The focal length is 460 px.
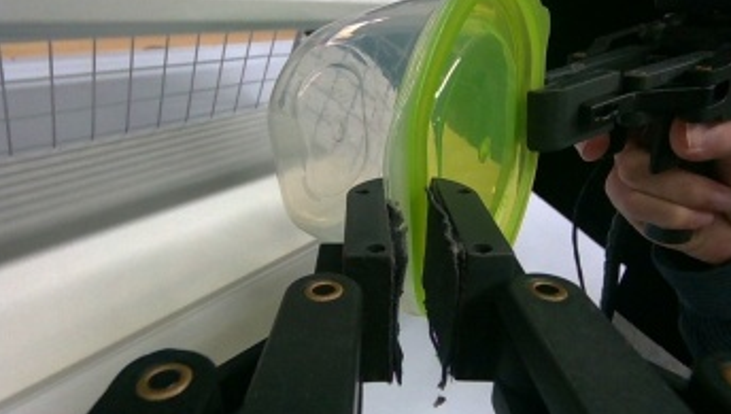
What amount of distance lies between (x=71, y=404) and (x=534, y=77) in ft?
0.852

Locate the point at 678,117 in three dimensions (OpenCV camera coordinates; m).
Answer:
(0.126, -0.036, 0.183)

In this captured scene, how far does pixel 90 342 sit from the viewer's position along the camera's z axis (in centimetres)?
23.7

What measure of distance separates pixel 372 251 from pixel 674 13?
9.00 inches

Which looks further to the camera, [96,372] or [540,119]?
[96,372]

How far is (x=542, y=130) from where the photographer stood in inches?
6.84

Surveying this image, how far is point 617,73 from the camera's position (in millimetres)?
177

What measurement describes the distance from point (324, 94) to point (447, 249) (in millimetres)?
86

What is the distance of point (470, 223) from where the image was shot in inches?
3.44

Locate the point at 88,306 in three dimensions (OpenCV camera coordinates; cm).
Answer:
(-15.1, 5.4, 25.0)

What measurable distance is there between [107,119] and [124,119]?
1.2 centimetres

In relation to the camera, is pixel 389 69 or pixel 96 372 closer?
pixel 389 69

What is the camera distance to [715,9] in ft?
0.670

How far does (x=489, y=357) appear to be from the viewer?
0.080m

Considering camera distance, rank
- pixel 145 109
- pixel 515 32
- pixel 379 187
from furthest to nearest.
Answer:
pixel 145 109 → pixel 515 32 → pixel 379 187

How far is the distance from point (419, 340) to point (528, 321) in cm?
28.8

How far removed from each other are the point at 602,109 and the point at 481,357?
0.444 ft

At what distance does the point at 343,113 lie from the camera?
0.147 meters

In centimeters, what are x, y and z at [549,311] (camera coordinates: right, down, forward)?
(2.6, 1.5, 6.6)

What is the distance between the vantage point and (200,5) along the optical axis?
0.482 feet

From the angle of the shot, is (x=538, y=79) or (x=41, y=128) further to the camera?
(x=41, y=128)

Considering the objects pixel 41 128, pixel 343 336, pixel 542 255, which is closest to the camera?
pixel 343 336

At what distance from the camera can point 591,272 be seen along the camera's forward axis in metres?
0.498
